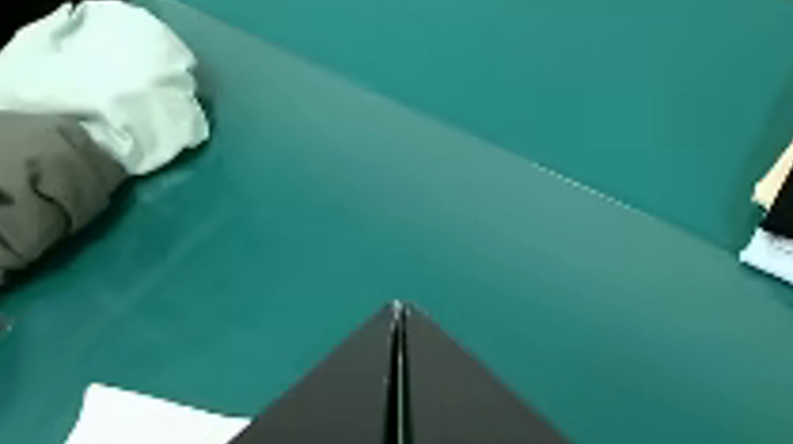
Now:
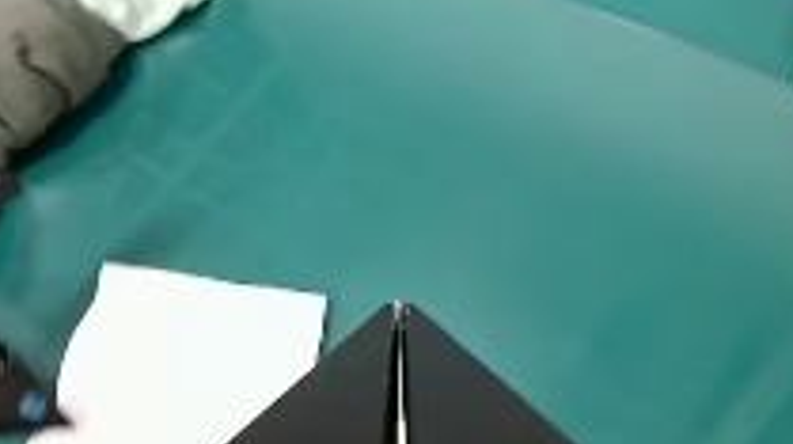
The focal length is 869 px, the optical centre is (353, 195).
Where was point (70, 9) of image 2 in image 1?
[81, 141]
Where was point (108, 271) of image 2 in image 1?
[93, 391]
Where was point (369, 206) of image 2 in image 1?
hidden
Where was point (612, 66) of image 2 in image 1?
[574, 228]
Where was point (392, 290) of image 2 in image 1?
hidden
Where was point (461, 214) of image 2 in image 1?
hidden
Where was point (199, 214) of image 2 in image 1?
[185, 341]
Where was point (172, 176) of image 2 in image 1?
[162, 303]
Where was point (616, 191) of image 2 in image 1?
[576, 343]
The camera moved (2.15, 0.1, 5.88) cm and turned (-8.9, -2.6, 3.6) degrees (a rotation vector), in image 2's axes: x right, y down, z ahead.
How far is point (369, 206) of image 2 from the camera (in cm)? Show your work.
Match in image 1: hidden, so can't triangulate
Depth ≈ 69.7 cm
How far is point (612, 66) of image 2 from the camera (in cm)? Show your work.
Match in image 1: (574, 228)
Lens distortion: small
With the camera's turn undone = (574, 228) rotated by (8.9, 2.6, -3.6) degrees = (616, 77)
Shift in y = 77 - 66 = 11 px
Pixels from centre = 77 - 195 = -118 px
Depth = (focal length * move down - pixels from centre * move ahead) / shift = (869 * 0.1 - (-118) * 5.88) / 11 = (86.9 - (-693.84)) / 11 = 780.74 / 11 = 71.0 cm
